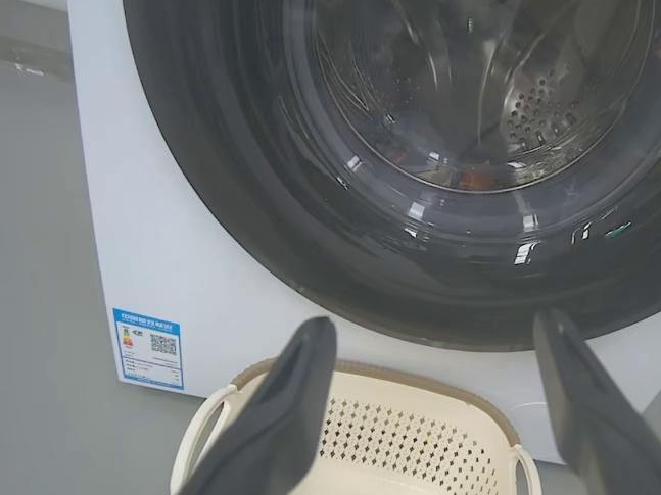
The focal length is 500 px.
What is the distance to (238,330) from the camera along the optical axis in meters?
0.517

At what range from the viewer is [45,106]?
936 mm

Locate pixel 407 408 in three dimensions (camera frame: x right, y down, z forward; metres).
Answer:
(0.079, 0.166, 0.510)

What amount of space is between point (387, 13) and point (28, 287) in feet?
1.939

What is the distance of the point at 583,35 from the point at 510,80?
5.9 cm

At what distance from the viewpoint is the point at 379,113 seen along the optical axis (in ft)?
1.258

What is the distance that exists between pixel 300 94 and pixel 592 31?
212 millimetres

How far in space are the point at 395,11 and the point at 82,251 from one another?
58.7 centimetres

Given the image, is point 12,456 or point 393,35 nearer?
point 393,35

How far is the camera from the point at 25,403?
585 mm

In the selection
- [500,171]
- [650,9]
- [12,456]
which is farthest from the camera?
[12,456]

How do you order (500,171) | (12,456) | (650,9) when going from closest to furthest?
1. (650,9)
2. (500,171)
3. (12,456)

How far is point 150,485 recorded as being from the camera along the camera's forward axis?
52.6 centimetres

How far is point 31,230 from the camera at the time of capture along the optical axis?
0.773m

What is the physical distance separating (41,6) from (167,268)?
0.797 metres

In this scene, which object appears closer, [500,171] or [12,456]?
[500,171]

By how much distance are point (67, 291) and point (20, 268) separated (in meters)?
0.073

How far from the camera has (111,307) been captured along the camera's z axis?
20.86 inches

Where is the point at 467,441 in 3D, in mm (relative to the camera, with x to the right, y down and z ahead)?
(139, 201, 499)

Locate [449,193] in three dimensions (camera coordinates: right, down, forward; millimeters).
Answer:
(97, -44, 399)

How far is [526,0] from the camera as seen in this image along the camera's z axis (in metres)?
0.312

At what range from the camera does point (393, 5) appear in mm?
338
